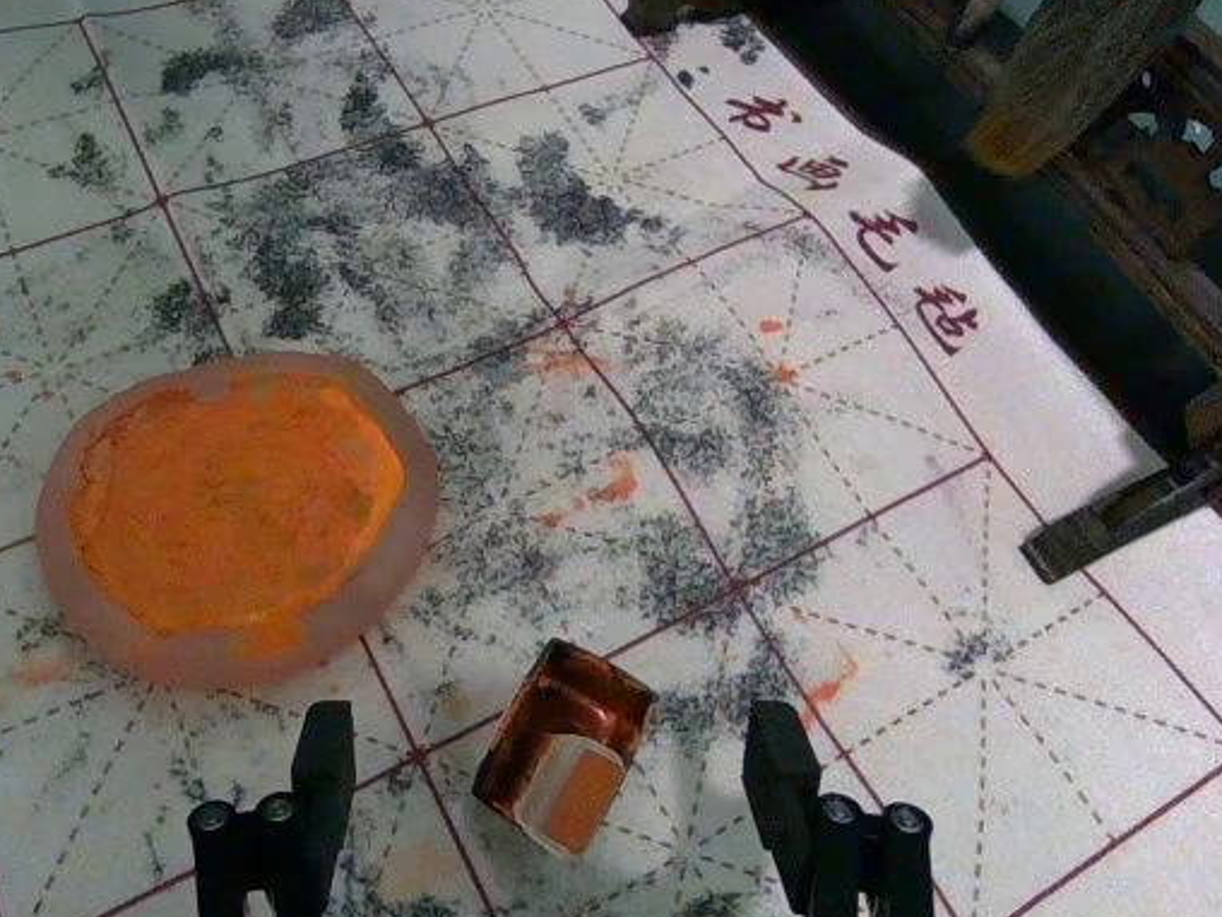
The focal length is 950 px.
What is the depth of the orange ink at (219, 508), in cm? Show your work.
Actual span: about 7.9 cm
Opposite edges: (140, 622), (311, 378)
Apparent span = sqrt((311 - 140)^2 + (622 - 378)^2) = 298 px
Depth = focal length * actual span / apparent span = 950 * 7.9 / 298 = 25.2 cm
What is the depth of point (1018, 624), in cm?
26.8
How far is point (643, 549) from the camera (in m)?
0.267
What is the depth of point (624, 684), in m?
0.204
